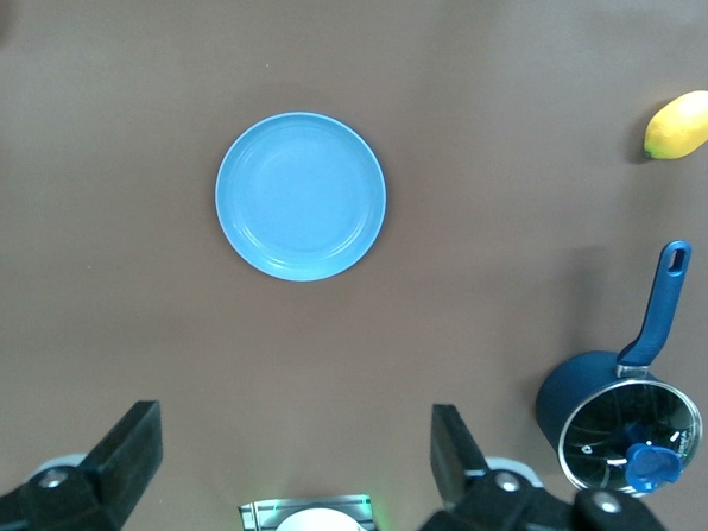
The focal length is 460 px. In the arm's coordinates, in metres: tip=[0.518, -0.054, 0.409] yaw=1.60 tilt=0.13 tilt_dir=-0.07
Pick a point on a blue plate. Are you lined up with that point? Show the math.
Blue plate: pixel (302, 195)
Where the gripper would land: (322, 214)
Offset right in the image ≈ -0.023 m
Offset up in the image ≈ 0.024 m
Image right, in the arm's axes = (cos(yaw), sin(yaw)) = (cos(1.60), sin(1.60)) = (-0.029, 1.000)
Image up, in the arm's axes = (-sin(yaw), cos(yaw)) = (-1.000, -0.029)
Move = offset right · image right + offset up · image up = -0.023 · (-0.029, 1.000) + 0.024 · (-1.000, -0.029) = (-0.023, -0.024) m
Goal = tip + move = (0.518, -0.054) + (-0.023, -0.024) = (0.495, -0.078) m
Distance to move = √((-0.023)² + (-0.024)²) = 0.033 m
Lined up (within 0.02 m)? 0.033 ≥ 0.02, so no
